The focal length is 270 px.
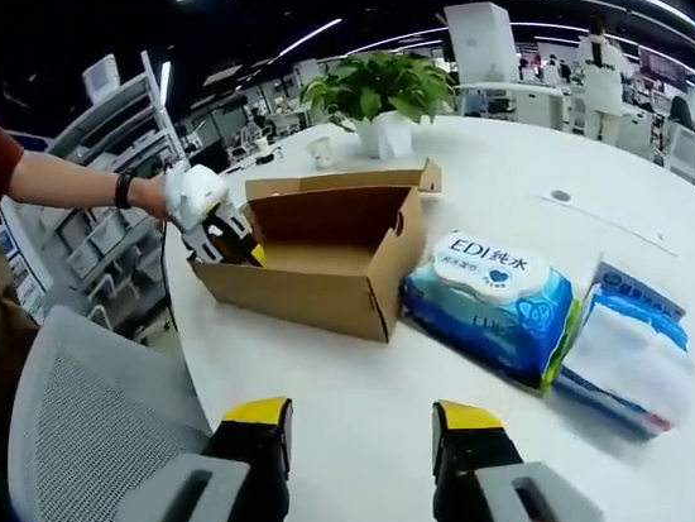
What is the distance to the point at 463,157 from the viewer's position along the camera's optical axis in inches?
22.42

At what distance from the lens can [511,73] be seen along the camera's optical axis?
328.6 cm

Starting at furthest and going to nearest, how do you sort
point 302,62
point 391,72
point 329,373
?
point 302,62 > point 391,72 > point 329,373

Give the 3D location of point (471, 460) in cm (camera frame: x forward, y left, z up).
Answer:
(5.6, -3.6, -5.8)

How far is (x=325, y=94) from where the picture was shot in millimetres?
580

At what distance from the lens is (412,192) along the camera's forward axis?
0.914ft

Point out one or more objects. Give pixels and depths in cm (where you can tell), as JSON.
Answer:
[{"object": "box", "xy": [322, 269]}, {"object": "white desk", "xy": [360, 383], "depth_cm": 22.1}]

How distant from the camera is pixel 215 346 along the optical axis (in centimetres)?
30.9

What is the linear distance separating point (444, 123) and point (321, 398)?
1.049 m

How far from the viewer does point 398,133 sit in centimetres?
63.3

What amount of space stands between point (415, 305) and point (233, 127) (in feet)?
20.387

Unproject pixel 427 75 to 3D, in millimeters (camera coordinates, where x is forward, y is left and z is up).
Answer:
(509, -184, 452)

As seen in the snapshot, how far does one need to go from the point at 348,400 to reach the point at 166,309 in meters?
2.236

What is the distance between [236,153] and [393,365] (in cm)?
532.1

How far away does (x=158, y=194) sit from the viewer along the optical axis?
0.970 feet

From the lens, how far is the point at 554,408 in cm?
14.0

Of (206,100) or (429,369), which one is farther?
(206,100)

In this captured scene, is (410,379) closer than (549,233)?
Yes
